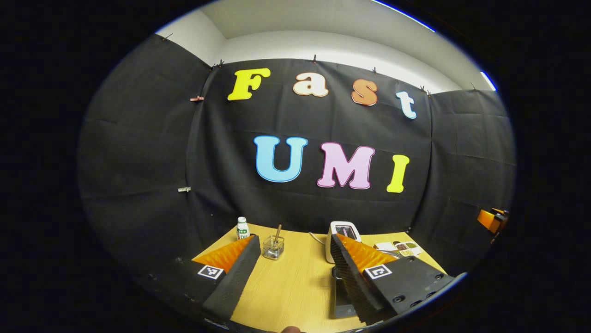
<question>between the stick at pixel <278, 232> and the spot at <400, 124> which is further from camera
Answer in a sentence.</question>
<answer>Checking the stick at pixel <278, 232> against the spot at <400, 124>, the farther from the camera turns out to be the spot at <400, 124>.</answer>
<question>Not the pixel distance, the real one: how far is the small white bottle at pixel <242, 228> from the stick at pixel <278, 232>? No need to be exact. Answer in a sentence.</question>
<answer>The distance from the small white bottle at pixel <242, 228> to the stick at pixel <278, 232> is 7 inches.</answer>
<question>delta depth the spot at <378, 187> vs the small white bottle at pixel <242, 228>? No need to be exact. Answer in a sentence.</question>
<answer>The offset in depth of the spot at <378, 187> relative to the small white bottle at pixel <242, 228> is 11 inches.</answer>
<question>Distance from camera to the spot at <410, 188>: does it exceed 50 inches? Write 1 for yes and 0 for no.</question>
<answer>0</answer>
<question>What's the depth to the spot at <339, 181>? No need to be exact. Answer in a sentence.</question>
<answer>Relative to the camera, the spot at <339, 181> sits at a depth of 36 inches.</answer>
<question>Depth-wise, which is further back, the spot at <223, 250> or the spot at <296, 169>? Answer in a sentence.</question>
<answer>Of the pair the spot at <223, 250> and the spot at <296, 169>, the one farther out is the spot at <296, 169>.</answer>
